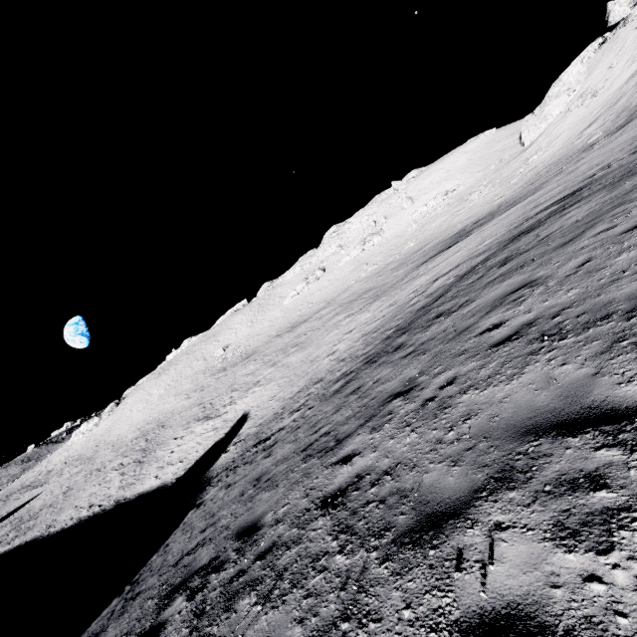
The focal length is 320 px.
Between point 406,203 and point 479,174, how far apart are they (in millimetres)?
15153

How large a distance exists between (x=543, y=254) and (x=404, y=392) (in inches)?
255

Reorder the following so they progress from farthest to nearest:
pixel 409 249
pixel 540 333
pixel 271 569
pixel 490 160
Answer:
pixel 490 160 → pixel 409 249 → pixel 540 333 → pixel 271 569

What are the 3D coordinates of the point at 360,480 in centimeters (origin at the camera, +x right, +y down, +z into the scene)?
(66, 251, 494)

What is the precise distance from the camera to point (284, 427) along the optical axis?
16.3m

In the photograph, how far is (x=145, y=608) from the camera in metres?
6.50

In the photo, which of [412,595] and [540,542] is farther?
[412,595]

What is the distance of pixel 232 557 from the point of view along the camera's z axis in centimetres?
562

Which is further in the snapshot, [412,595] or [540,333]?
[540,333]

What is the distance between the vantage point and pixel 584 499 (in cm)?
240

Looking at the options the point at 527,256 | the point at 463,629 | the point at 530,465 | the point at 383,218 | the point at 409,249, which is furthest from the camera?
the point at 383,218

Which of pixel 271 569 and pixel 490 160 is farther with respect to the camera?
pixel 490 160

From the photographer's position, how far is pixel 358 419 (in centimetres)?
773

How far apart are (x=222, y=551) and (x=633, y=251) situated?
9.55 m

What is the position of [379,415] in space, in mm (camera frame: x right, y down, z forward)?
(1302, 2064, 6773)

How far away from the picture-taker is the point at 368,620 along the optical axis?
262 centimetres

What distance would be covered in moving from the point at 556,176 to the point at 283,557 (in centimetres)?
3817

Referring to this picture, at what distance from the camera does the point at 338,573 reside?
11.1 ft

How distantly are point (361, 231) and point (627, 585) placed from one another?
81767 mm

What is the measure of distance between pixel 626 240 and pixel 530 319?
2.53 meters

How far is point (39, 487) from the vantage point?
56.1 m

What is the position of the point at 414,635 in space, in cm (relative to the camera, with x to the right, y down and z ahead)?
(70, 230, 231)

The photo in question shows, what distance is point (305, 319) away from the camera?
57969mm
